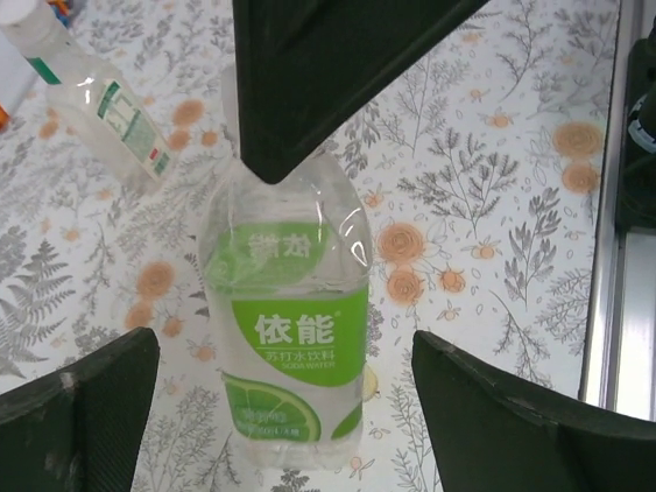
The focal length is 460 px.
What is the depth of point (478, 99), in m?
0.44
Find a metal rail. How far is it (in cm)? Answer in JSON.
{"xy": [621, 303], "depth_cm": 33.7}
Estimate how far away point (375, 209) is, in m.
0.42
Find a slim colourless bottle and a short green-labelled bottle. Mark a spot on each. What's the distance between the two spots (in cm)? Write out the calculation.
Slim colourless bottle: at (98, 93), depth ≈ 39.8 cm
Short green-labelled bottle: at (289, 338), depth ≈ 15.2 cm
Gap across the image ≈ 24.5 cm
Depth gap = 39.8 - 15.2 = 24.6 cm
Total distance = √(gap across the image² + depth gap²) = √(24.5² + 24.6²) = 34.7 cm
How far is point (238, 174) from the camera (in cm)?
14.5
